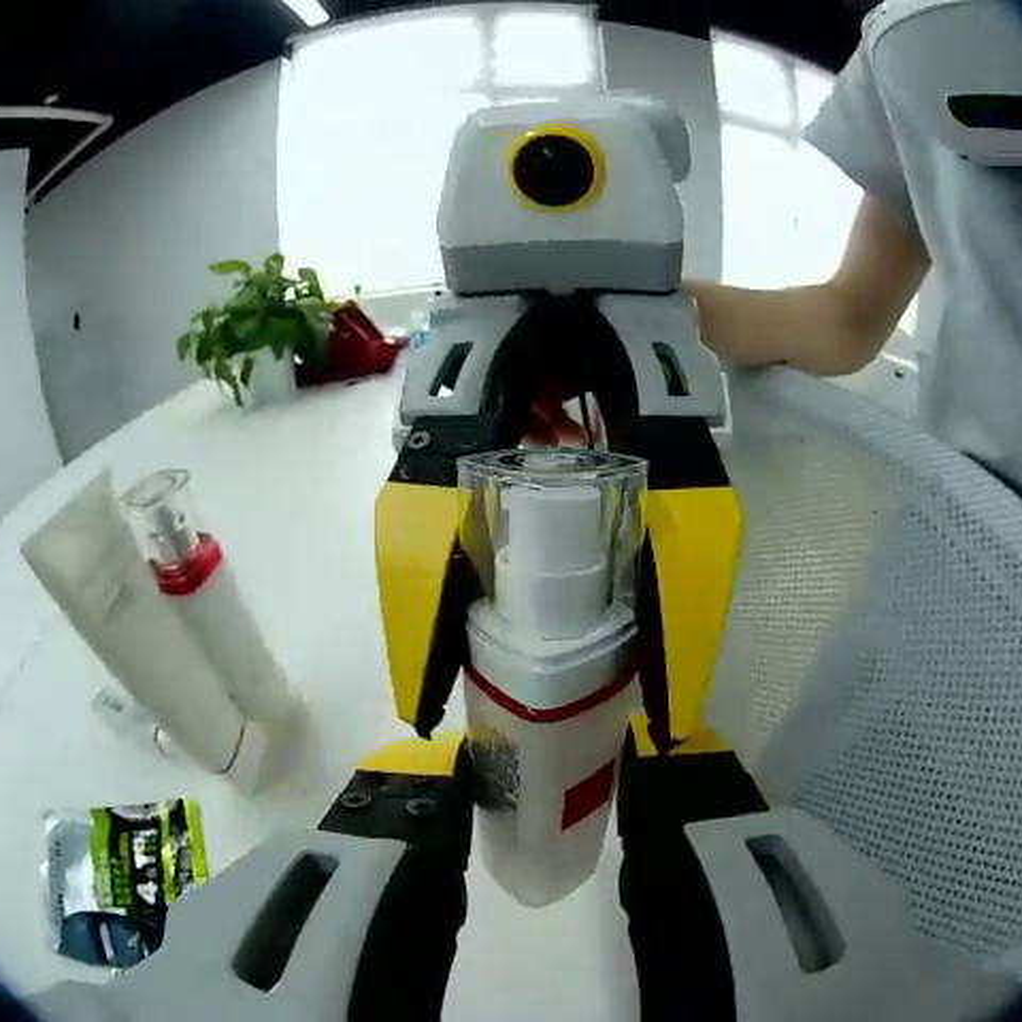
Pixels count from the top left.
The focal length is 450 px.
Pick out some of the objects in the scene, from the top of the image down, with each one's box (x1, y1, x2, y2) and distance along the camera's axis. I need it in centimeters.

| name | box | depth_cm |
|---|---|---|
| green potted plant | [177, 253, 332, 405] | 76.9 |
| red bag | [298, 300, 407, 385] | 96.3 |
| white squeeze tube | [460, 449, 647, 907] | 6.9 |
| white squeeze tube | [123, 471, 300, 786] | 17.1 |
| white bottle red band | [151, 532, 224, 596] | 16.7 |
| white bottle red band | [464, 664, 634, 724] | 7.5 |

